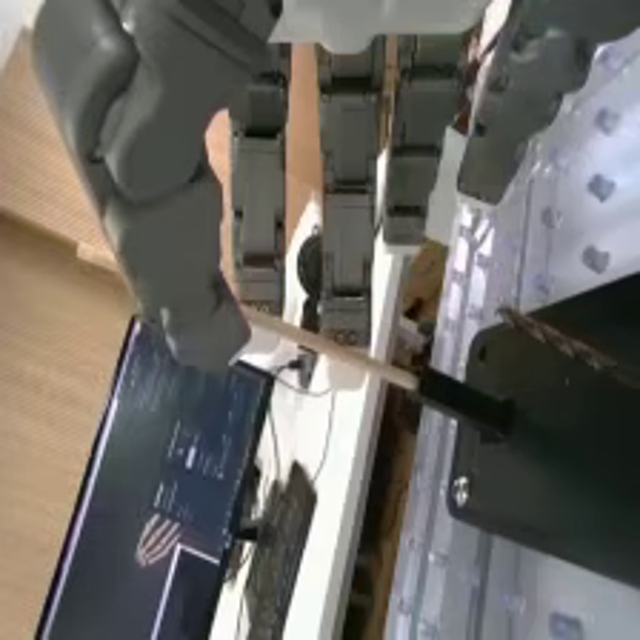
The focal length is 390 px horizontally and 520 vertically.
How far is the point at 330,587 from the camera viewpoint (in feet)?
1.620

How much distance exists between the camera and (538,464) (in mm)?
144

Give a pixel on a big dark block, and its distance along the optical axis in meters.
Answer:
(572, 430), 0.134 meters

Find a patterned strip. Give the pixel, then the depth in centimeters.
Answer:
(550, 338), 9.3 centimeters

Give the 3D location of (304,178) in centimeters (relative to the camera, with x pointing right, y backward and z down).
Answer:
(-14.5, -285.7, -76.9)

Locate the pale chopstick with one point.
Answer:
(367,364)

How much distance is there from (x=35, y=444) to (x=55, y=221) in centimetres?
98.1

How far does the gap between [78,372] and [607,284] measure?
2746 millimetres

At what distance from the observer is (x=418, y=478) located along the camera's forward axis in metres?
0.239

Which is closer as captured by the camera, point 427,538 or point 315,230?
point 427,538

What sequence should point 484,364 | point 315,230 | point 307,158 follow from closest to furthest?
point 484,364 → point 315,230 → point 307,158

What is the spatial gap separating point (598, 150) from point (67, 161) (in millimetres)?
2747

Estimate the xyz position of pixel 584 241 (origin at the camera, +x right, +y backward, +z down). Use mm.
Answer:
(114, -171, -26)

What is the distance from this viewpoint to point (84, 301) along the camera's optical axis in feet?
7.946

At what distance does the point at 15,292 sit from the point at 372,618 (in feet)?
7.937

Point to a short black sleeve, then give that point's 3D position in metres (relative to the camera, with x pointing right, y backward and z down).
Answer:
(470, 407), at (0.063, -0.168, 0.029)

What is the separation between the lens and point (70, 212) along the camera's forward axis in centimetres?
226.2

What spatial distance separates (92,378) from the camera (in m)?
2.375

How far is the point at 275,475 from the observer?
3.151 ft

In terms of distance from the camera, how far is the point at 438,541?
20.8 cm

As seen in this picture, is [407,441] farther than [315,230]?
Yes
